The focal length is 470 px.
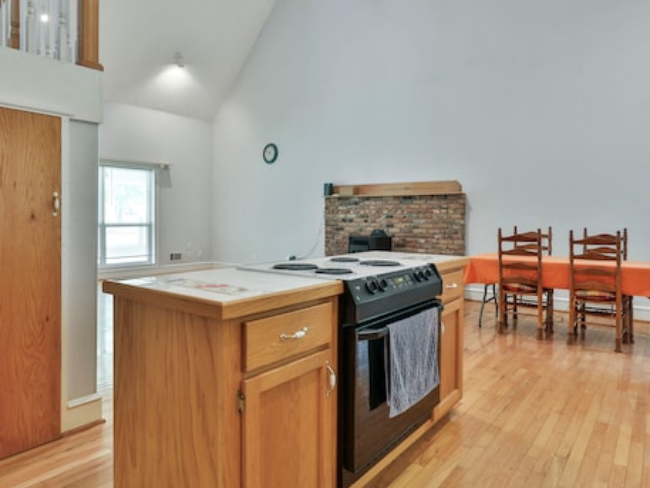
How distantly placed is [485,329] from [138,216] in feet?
20.9

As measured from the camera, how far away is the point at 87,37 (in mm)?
2533

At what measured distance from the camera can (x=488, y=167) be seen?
5.99 metres

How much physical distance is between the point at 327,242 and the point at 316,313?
608 centimetres

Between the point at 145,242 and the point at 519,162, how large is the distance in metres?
6.41

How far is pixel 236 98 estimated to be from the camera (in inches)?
354

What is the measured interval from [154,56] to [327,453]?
7.61 metres

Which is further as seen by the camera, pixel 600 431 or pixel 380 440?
pixel 600 431

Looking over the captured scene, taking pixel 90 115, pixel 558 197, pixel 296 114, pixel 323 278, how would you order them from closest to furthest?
pixel 323 278, pixel 90 115, pixel 558 197, pixel 296 114

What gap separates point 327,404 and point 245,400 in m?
0.42

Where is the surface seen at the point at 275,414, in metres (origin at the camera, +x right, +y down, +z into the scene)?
(-0.15, 0.53, 1.48)

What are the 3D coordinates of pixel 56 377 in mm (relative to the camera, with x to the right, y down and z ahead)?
(-1345, 667, 2405)

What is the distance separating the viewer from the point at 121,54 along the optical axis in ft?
23.8

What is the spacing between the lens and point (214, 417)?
4.38 feet

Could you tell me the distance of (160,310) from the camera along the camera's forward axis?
1485 millimetres

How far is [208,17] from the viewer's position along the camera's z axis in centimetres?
768

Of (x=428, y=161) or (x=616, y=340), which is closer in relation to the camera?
(x=616, y=340)

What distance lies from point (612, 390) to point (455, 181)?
3627mm

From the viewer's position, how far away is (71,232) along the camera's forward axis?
249 centimetres

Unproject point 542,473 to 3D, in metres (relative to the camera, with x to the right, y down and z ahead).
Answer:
(0.97, 1.01, 2.12)

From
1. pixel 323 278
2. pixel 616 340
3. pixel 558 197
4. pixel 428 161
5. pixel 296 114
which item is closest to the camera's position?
pixel 323 278

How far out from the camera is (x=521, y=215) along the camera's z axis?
5742 mm

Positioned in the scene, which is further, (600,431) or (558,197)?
(558,197)
